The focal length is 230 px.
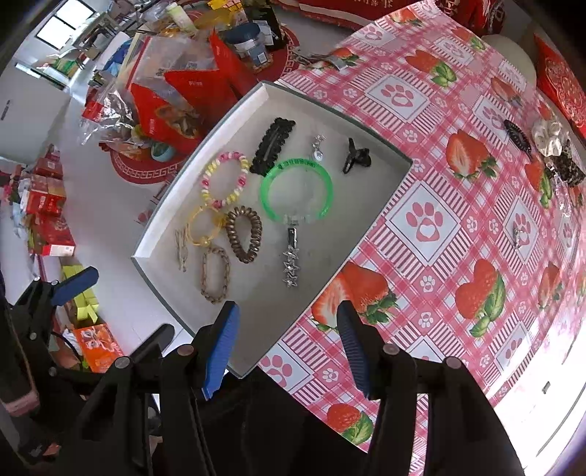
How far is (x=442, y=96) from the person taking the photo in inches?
8.19

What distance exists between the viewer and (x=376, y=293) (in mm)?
222

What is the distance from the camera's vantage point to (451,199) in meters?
0.206

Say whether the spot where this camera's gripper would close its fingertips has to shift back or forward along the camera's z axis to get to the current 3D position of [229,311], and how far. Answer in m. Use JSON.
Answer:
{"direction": "back", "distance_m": 0.018}

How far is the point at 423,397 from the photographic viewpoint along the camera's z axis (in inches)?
7.86

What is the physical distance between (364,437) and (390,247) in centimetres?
25.2

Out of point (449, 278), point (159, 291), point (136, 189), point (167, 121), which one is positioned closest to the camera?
point (449, 278)

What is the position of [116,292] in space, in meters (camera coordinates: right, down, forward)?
(-0.972, 0.243, 0.999)

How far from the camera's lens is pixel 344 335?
10.5cm

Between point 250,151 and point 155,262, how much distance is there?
19.5 cm

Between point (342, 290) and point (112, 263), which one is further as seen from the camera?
point (112, 263)

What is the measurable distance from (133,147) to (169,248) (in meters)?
0.423

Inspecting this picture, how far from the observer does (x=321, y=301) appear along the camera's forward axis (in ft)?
0.767

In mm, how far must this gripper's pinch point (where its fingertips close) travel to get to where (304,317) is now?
116

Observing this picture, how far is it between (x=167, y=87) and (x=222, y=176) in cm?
44.8

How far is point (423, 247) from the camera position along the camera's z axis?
0.212m

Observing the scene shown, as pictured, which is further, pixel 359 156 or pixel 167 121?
pixel 167 121

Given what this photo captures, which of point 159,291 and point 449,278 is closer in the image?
point 449,278

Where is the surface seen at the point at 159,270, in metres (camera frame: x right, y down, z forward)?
(-0.174, 0.028, 0.271)

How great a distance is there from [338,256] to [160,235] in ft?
0.763

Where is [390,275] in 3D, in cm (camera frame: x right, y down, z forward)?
(10.9, 2.6, 21.9)

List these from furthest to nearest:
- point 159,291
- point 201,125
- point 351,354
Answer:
1. point 201,125
2. point 159,291
3. point 351,354

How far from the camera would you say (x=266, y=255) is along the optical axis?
0.792ft

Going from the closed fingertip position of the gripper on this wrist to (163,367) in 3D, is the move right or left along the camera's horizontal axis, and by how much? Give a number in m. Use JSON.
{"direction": "left", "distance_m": 0.048}

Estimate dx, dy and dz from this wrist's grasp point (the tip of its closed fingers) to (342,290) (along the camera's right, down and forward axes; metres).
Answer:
(0.058, 0.006, 0.101)

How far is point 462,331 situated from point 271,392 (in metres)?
0.245

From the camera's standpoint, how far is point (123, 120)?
390 millimetres
